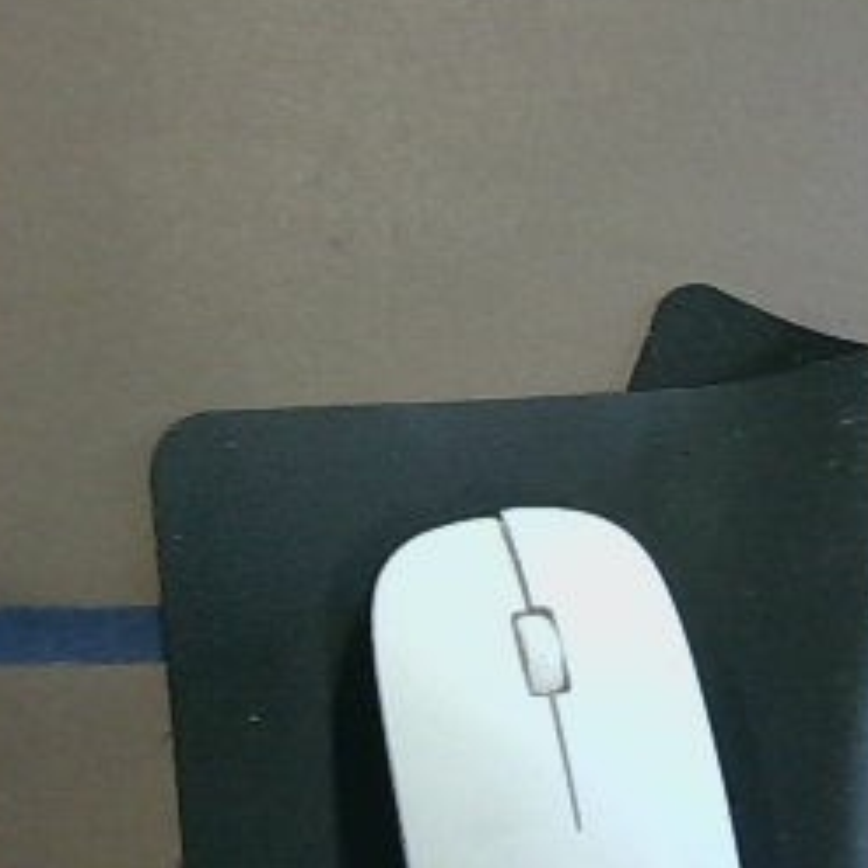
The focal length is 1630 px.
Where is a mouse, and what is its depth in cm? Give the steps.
Location: (558, 771)
Edges: (407, 867), (729, 816)
Apparent size = √((729 − 407)² + (867 − 816)²) = 326 px
Actual size ≈ 5.8 cm
Depth = focal length × actual size / apparent size = 1630 × 5.8 / 326 = 29.0 cm
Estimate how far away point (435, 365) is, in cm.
32.1
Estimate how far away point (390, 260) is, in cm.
32.4
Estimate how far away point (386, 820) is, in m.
0.292
